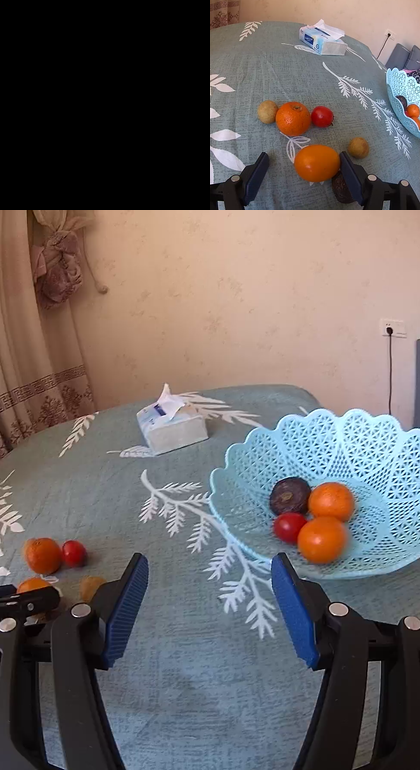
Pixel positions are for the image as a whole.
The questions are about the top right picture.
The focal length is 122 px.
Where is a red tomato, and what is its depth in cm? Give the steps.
Pixel: (322, 116)
Edges: (322, 105), (322, 127)
Size in pixels = 127 − 105 = 22 px
Actual size ≈ 2.6 cm
Distance = focal length × actual size ÷ size in pixels = 122 × 2.6 ÷ 22 = 14.4 cm
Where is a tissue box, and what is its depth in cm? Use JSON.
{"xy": [322, 41], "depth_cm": 24.6}
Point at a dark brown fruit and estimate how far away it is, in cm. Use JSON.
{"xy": [341, 191], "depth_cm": 9.7}
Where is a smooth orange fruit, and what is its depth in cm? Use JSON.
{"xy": [316, 162], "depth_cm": 9.9}
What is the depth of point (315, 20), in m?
0.79
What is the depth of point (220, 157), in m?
0.11
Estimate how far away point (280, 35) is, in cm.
30.6
